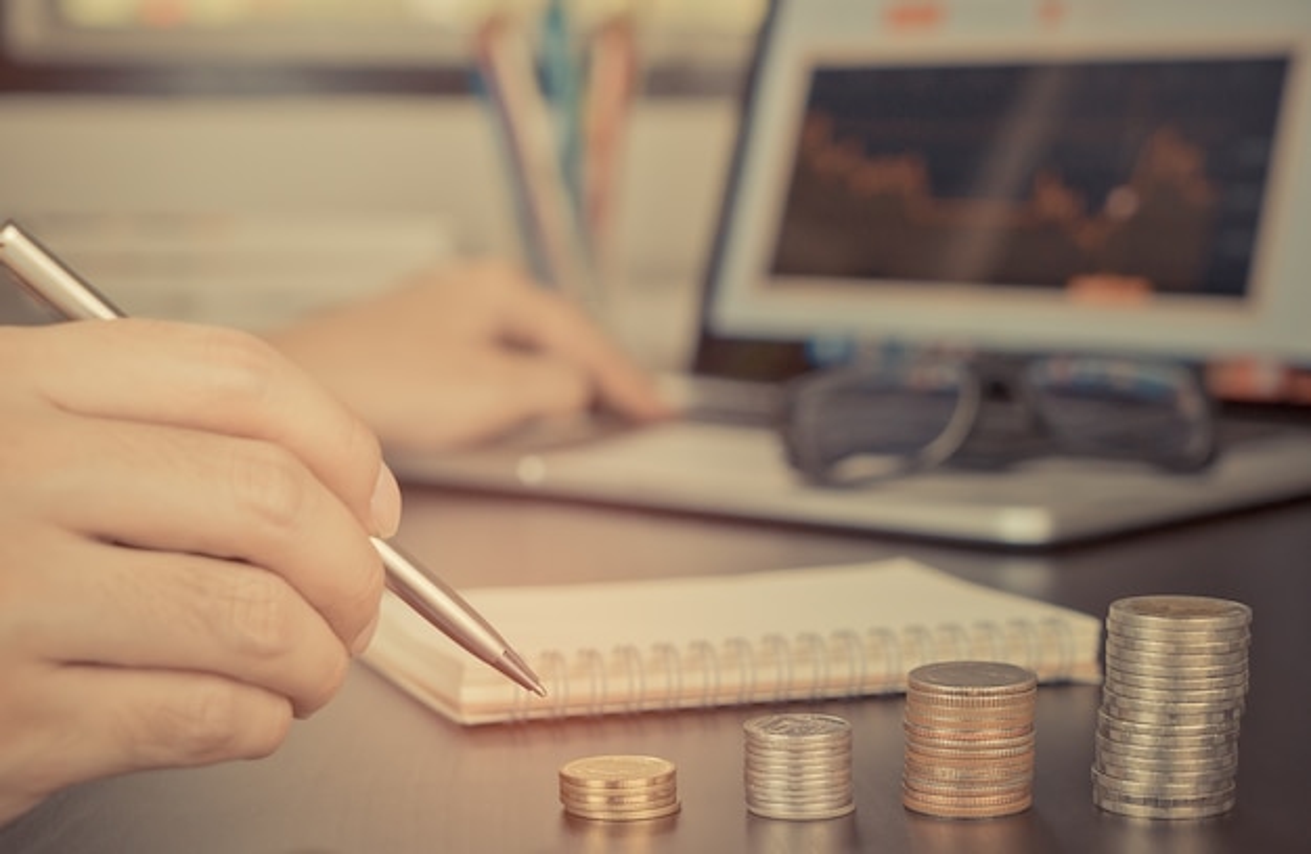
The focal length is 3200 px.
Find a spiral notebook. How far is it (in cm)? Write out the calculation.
Pixel: (729, 641)
Opposite edges: (365, 660), (1100, 622)
Size in pixels = √((1100 − 365)² + (660 − 622)²) = 736 px
True size ≈ 15.3 cm
Depth = focal length × true size ÷ size in pixels = 3200 × 15.3 ÷ 736 = 66.5 cm
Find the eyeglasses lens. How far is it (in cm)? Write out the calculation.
Pixel: (1125, 409)
Opposite edges: (1029, 384), (1211, 432)
Size in pixels = √((1211 − 1029)² + (432 − 384)²) = 188 px
True size ≈ 5.4 cm
Depth = focal length × true size ÷ size in pixels = 3200 × 5.4 ÷ 188 = 91.9 cm
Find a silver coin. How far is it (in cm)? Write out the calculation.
Pixel: (1180, 612)
Opposite edges: (1108, 610), (1251, 614)
Size in pixels = √((1251 − 1108)² + (614 − 610)²) = 143 px
True size ≈ 2.6 cm
Depth = focal length × true size ÷ size in pixels = 3200 × 2.6 ÷ 143 = 58.2 cm
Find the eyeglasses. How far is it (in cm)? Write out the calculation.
Pixel: (995, 413)
Opposite edges: (782, 421), (1213, 409)
Size in pixels = √((1213 − 782)² + (421 − 409)²) = 431 px
True size ≈ 12.4 cm
Depth = focal length × true size ÷ size in pixels = 3200 × 12.4 ÷ 431 = 92.1 cm
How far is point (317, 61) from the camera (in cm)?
132.4
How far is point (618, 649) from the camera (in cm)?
65.5
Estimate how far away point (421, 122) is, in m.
1.358
